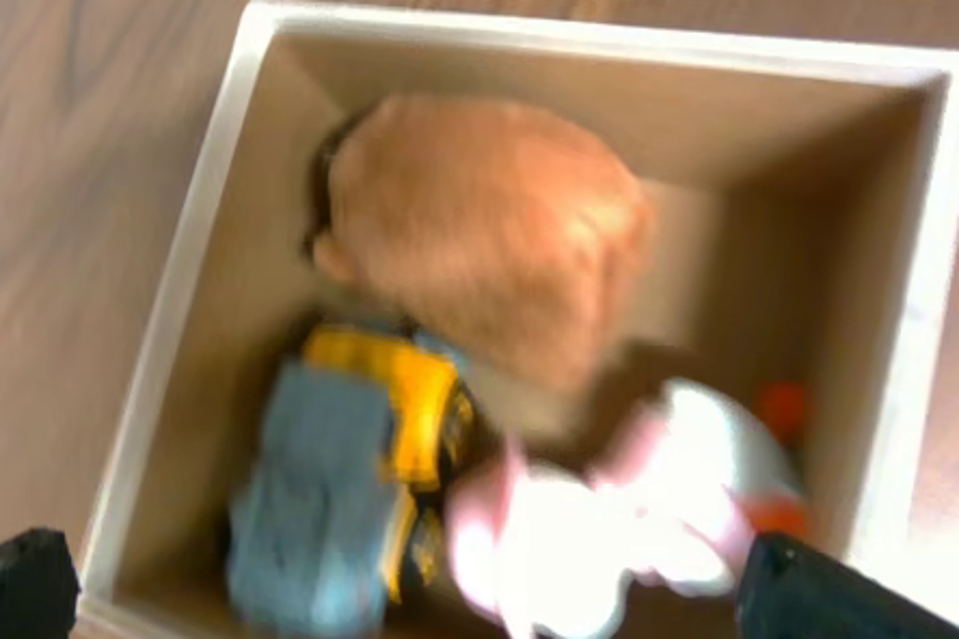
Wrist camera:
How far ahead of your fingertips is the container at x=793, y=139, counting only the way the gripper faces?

about 5.3 inches

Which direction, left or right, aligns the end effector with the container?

right

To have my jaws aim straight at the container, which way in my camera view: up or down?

up

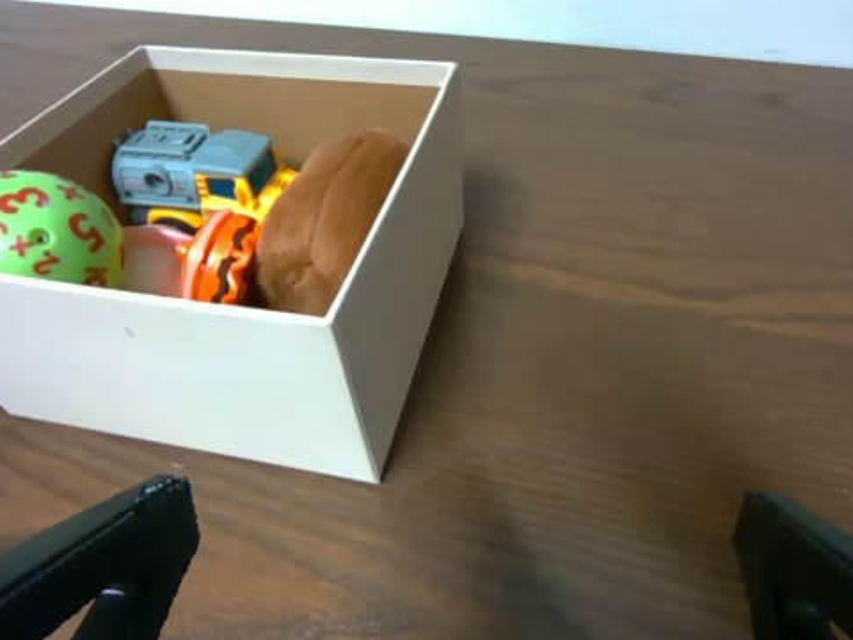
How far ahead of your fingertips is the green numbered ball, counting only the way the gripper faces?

about 5.4 inches

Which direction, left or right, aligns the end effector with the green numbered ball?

left

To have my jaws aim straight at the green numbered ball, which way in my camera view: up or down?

up

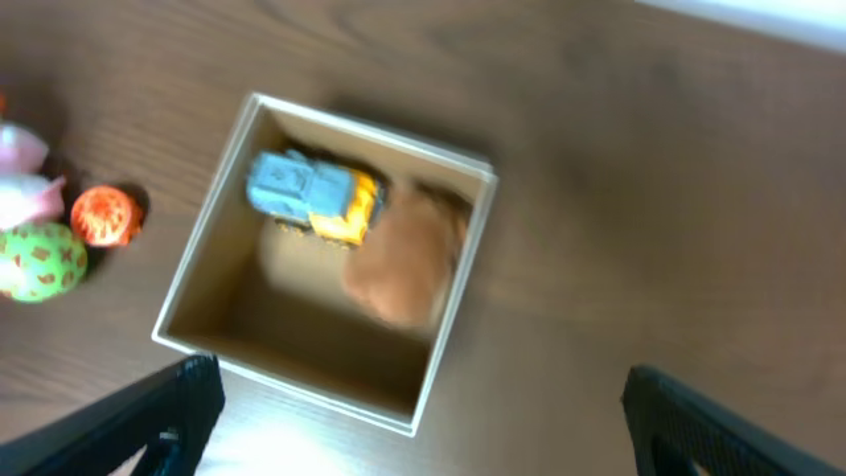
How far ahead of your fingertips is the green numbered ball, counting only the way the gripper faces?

about 9.2 inches

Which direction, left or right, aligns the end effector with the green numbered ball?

left

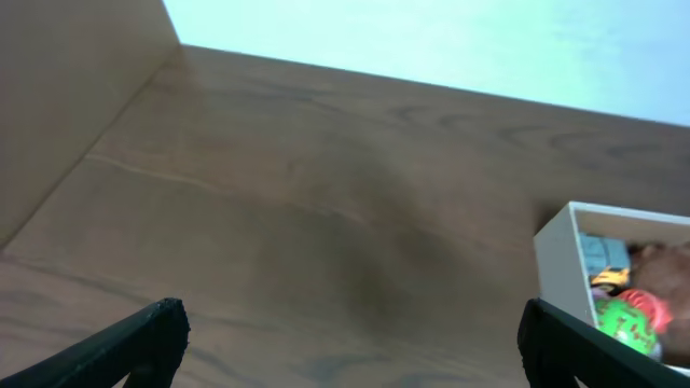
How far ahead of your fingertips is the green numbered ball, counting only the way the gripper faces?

about 7.8 inches

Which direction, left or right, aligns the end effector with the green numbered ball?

right

